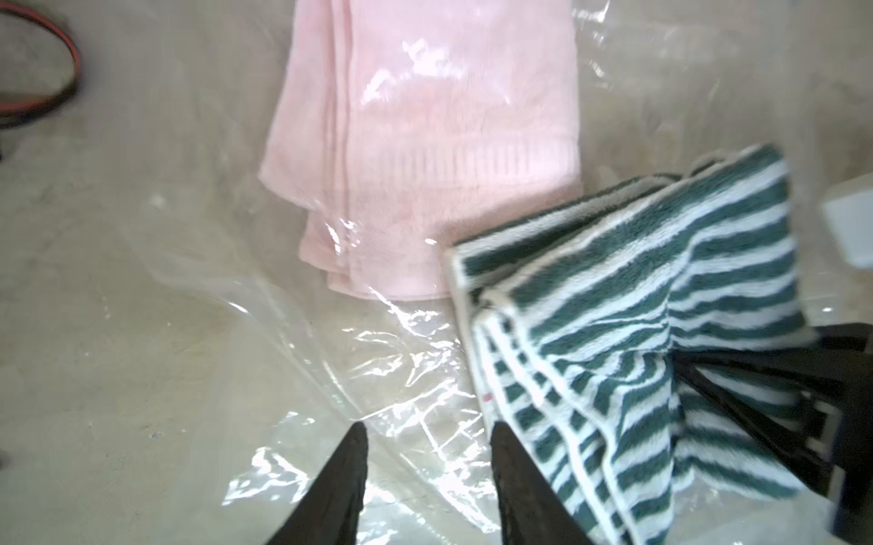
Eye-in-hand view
If I pad the canvas so the striped towel at column 650, row 269 ends up centred, which side needs no padding, right or left?
Answer:
left
Where would the striped towel at column 650, row 269 land, bottom or top, once the image is given a quarter-turn counterclockwise?
Answer:
top
